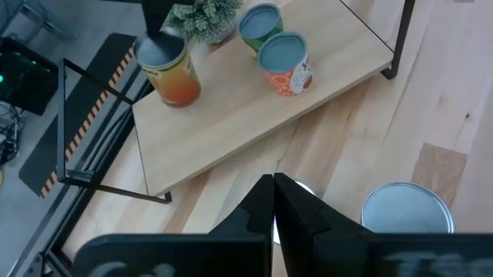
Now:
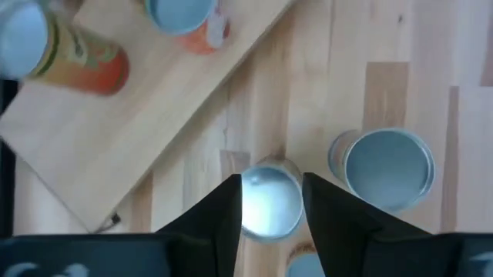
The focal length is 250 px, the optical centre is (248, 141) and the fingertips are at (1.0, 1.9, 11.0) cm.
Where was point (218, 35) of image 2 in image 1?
[300, 83]
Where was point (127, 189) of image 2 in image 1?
[188, 173]
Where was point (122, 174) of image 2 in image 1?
[190, 160]
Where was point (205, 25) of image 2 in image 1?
[291, 71]
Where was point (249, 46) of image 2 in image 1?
[325, 96]
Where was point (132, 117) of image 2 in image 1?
[215, 123]
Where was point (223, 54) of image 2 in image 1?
[300, 98]
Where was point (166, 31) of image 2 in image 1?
[264, 68]
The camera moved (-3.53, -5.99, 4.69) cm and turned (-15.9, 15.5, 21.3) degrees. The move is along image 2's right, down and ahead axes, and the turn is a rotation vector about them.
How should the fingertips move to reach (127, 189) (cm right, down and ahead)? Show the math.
In image 1: (188, 173)
Lens distortion: small
Corrected for the turn = (188, 173) rotated by (15.9, -15.5, -21.3) degrees = (116, 139)
Shift in y = 139 − 189 = -50 px
Pixels from centre = 139 − 141 = -2 px
Depth = (focal length × move down − pixels from centre × move ahead) ÷ shift = (250 × (-5.99) − (-2) × 4.69) ÷ (-50) = (-1497.5 − (-9.38)) ÷ (-50) = -1488.12 ÷ (-50) = 29.8 cm
Right of the camera ≈ -14.6 cm
Down from the camera ≈ 5.8 cm
From the fingertips = (right, down, depth) − fingertips = (-14.6, 5.8, 29.8) − (1.0, 1.9, 11.0) = (-15.6, 3.9, 18.8) cm
Between the fingers? no
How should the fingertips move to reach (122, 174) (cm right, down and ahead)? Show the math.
In image 1: (190, 160)
Lens distortion: small
Corrected for the turn = (190, 160) rotated by (15.9, -15.5, -21.3) degrees = (112, 125)
Shift in y = 125 − 174 = -49 px
Pixels from centre = 125 − 141 = -16 px
Depth = (focal length × move down − pixels from centre × move ahead) ÷ shift = (250 × (-5.99) − (-16) × 4.69) ÷ (-49) = (-1497.5 − (-75.04)) ÷ (-49) = -1422.46 ÷ (-49) = 29.0 cm
Right of the camera ≈ -14.8 cm
Down from the camera ≈ 3.9 cm
From the fingertips = (right, down, depth) − fingertips = (-14.8, 3.9, 29.0) − (1.0, 1.9, 11.0) = (-15.8, 2.0, 18.0) cm
Between the fingers? no
